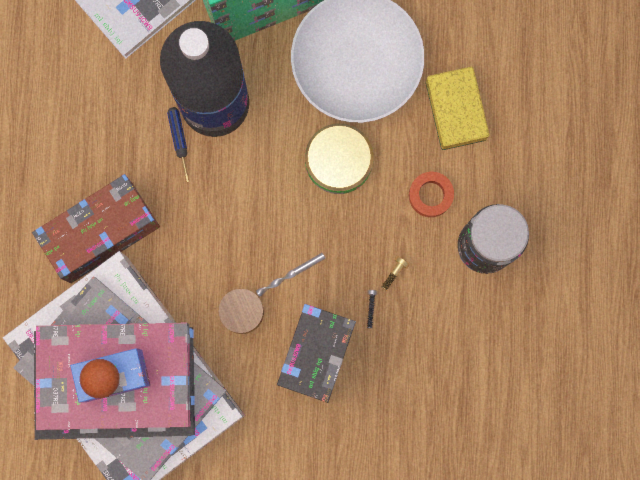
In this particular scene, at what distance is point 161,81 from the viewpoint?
180.2 centimetres

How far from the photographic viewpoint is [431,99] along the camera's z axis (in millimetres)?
1778

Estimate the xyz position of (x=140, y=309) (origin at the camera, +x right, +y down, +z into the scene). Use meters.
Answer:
(-0.214, 0.083, 1.691)

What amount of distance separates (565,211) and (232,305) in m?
0.43

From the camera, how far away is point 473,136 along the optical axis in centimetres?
176.2

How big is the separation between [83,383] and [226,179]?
1.244 feet

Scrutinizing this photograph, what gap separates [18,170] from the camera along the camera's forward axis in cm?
178.9

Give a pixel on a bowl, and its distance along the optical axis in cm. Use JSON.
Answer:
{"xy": [357, 58], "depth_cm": 180.1}

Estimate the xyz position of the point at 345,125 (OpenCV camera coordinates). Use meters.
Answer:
(0.032, -0.142, 1.762)

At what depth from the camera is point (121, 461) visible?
1.65 metres

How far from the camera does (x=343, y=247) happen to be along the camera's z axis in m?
1.78

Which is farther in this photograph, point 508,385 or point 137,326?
point 508,385

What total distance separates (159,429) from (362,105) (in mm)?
480

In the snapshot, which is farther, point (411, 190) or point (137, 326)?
point (411, 190)

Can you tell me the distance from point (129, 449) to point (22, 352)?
0.574 feet

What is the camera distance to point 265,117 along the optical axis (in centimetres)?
179.7

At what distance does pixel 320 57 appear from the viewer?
1.80 meters
